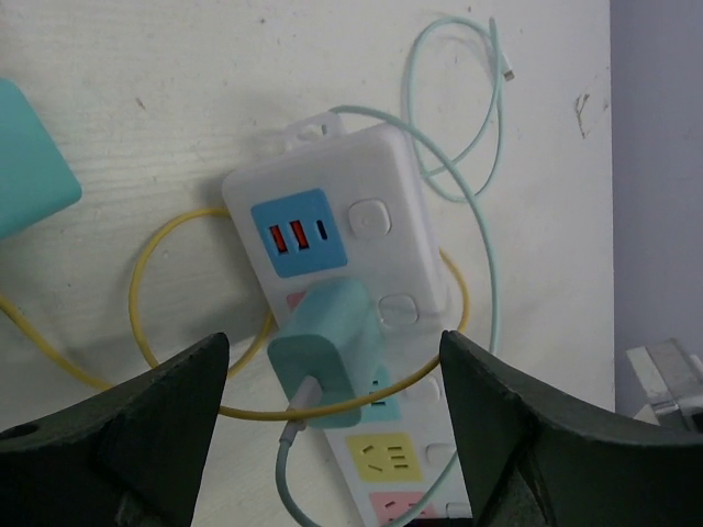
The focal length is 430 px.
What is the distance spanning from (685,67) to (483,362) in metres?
0.575

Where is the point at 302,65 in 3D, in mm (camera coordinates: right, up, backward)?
(-29, 103, -217)

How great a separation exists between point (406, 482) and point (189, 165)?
0.189 m

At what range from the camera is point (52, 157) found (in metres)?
0.131

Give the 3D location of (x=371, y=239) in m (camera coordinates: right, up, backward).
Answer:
(0.005, 0.010, -0.164)

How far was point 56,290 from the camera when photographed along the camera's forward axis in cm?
15.4

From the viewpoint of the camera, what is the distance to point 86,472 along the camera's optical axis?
68 mm

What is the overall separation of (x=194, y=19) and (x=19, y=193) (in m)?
0.107

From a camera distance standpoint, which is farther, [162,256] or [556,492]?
[162,256]

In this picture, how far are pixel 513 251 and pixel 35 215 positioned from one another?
0.335 meters

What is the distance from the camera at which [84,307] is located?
16.0 cm

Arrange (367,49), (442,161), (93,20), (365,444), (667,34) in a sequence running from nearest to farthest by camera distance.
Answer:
1. (93,20)
2. (365,444)
3. (367,49)
4. (442,161)
5. (667,34)

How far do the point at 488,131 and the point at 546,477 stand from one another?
1.008 ft

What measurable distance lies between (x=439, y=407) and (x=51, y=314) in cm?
16.2

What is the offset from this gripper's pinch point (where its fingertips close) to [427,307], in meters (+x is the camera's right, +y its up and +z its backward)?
(0.036, 0.008, -0.024)

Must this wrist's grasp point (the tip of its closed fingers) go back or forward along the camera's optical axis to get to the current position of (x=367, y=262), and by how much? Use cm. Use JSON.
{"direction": "forward", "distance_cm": 2.1}

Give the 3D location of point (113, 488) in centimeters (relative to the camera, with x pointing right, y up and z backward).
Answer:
(-4.4, -4.0, -7.6)

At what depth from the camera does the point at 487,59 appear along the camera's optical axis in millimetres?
326

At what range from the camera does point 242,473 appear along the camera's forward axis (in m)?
0.209

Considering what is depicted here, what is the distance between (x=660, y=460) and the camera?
0.046m

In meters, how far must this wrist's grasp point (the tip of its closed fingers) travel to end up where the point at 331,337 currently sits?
0.007

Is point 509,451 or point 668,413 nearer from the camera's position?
point 509,451

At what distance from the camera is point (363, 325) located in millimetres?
162

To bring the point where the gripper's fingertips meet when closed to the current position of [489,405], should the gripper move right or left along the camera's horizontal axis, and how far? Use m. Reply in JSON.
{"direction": "right", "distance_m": 0.038}

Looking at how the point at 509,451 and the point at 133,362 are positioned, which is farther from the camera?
the point at 133,362

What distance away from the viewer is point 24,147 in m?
0.124

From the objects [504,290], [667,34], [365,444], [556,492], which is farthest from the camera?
[667,34]
